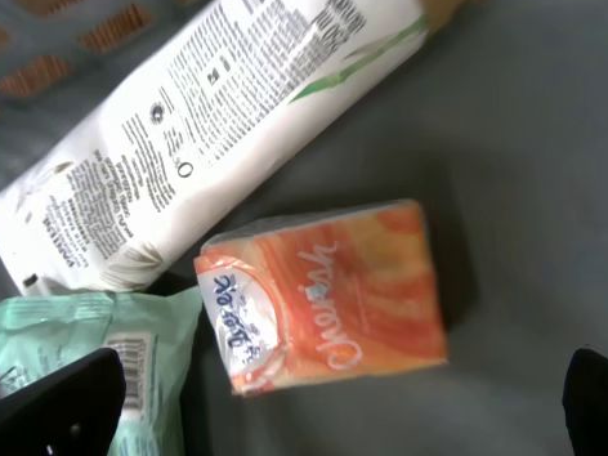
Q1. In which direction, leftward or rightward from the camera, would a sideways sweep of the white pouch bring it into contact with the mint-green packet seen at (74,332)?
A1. Leftward

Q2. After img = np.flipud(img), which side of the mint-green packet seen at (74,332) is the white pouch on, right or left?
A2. Right

